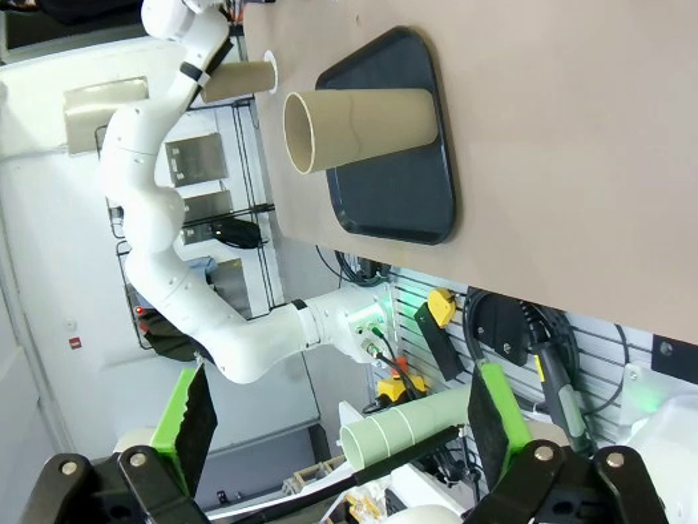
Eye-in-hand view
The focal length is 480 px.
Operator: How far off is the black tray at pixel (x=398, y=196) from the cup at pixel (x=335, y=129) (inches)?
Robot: 8.3in
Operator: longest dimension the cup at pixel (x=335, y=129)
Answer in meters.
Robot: 0.169m
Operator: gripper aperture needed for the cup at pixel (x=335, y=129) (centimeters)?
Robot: 7.2cm
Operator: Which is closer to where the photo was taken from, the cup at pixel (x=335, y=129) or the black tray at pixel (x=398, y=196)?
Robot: the cup
